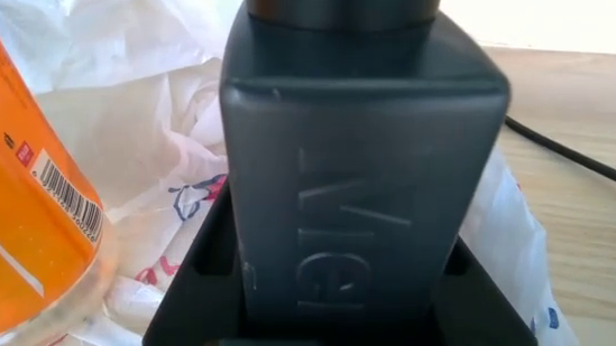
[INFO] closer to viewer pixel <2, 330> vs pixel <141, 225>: pixel <2, 330>
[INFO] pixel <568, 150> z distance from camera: 8 in
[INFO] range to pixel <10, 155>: 4 in
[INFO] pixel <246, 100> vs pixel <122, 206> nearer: pixel <246, 100>
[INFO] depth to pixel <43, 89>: 7 in
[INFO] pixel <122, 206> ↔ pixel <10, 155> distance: 3 in
